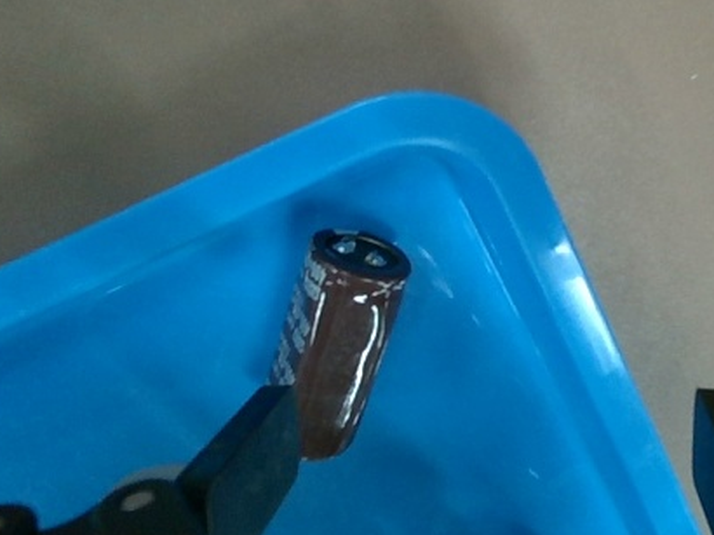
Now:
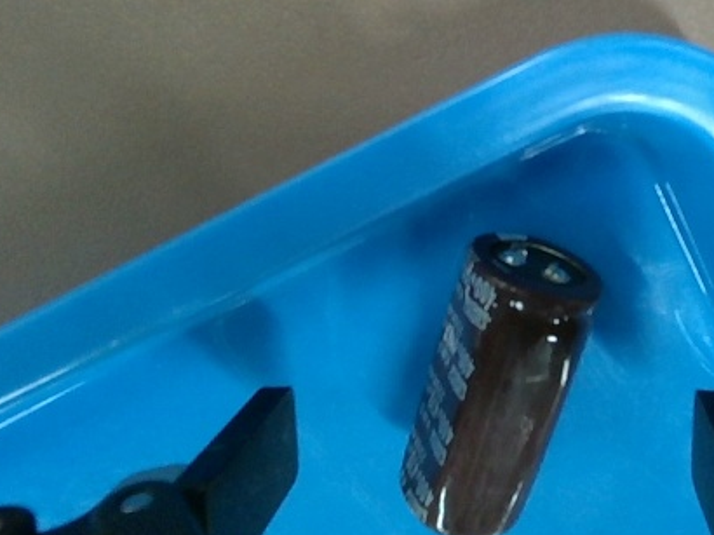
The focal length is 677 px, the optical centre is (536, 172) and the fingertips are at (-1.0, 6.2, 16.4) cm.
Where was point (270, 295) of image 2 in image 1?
[152, 274]
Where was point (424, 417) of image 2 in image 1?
[275, 368]
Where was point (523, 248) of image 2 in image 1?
[352, 240]
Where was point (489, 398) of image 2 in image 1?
[321, 350]
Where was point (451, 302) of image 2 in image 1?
[296, 280]
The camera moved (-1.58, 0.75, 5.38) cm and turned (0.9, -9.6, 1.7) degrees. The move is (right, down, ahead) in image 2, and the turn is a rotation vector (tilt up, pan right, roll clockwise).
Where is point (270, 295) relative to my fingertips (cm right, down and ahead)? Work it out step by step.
Match in image 1: (152, 274)
Lens distortion: small, but the point shifts too little to triangulate reliably
Estimated depth ≈ 15.4 cm
Right of the camera = (x - centre x) * depth / focal length = (270 - 536) * 15.4 / 677 = -6.1 cm
Down from the camera = (y - centre y) * depth / focal length = (295 - 172) * 15.4 / 677 = 2.8 cm
From the fingertips = (right, down, depth) - fingertips = (-6.1, 2.8, 15.4) - (-1.0, 6.2, 16.4) = (-5.1, -3.4, -1.0) cm
Between the fingers? no
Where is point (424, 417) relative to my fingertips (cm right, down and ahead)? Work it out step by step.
Match in image 1: (275, 368)
Lens distortion: small
Corrected for the turn = (275, 368) rotated by (-0.9, 9.6, -1.7) degrees = (403, 376)
Disparity in y = 376 - 417 = -41 px
Pixels from centre = 376 - 172 = 204 px
Depth = (focal length * move down - pixels from centre * move ahead) / disparity = (677 * 0.75 - 204 * 5.38) / (-41) = (507.75 - 1097.52) / (-41) = -589.77 / (-41) = 14.4 cm
Right of the camera = (x - centre x) * depth / focal length = (424 - 536) * 14.4 / 677 = -2.4 cm
Down from the camera = (y - centre y) * depth / focal length = (417 - 172) * 14.4 / 677 = 5.2 cm
From the fingertips = (right, down, depth) - fingertips = (-2.4, 5.2, 14.4) - (-1.0, 6.2, 16.4) = (-1.4, -1.0, -2.0) cm
Between the fingers? maybe
